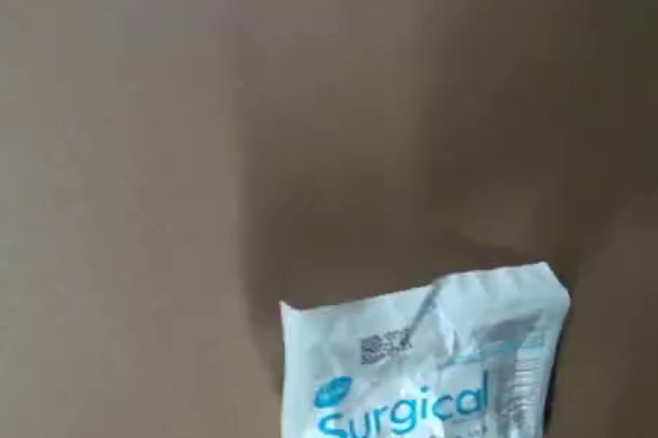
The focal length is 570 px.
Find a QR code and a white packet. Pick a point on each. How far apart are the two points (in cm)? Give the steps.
QR code: at (379, 347), depth ≈ 17.8 cm
White packet: at (441, 365), depth ≈ 18.6 cm
Gap across the image ≈ 2.2 cm
Depth gap = 18.6 − 17.8 = 0.8 cm
Distance = √(gap across the image² + depth gap²) = √(2.2² + 0.8²) = 2.3 cm
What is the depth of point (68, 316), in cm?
15.0
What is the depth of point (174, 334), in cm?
16.1
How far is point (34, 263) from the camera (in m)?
0.142
